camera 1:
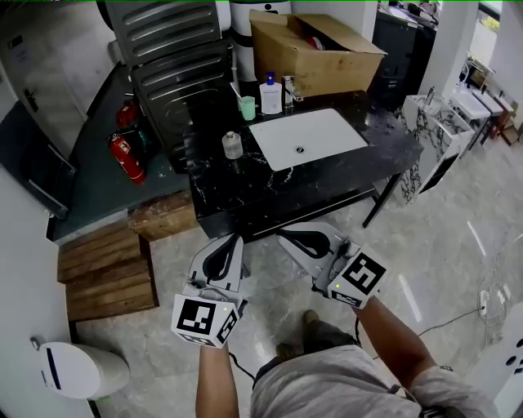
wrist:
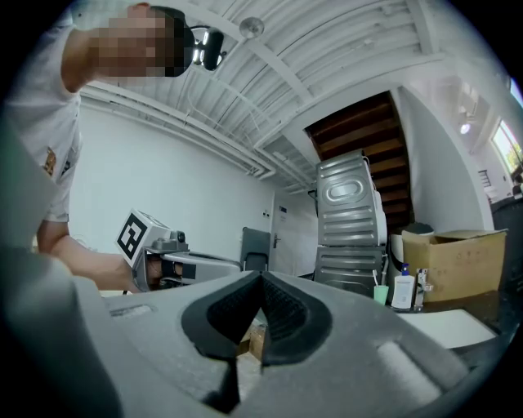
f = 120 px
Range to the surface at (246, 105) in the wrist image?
Approximately 4.9ft.
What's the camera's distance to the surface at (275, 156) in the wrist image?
Approximately 6.8ft.
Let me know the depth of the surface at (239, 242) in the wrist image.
Approximately 6.9ft.
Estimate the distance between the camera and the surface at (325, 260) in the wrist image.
Approximately 3.0ft.
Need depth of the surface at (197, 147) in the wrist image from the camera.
Approximately 6.2ft.
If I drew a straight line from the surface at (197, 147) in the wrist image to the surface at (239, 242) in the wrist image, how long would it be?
Approximately 6.0ft.
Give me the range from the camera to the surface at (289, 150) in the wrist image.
Approximately 7.3ft.
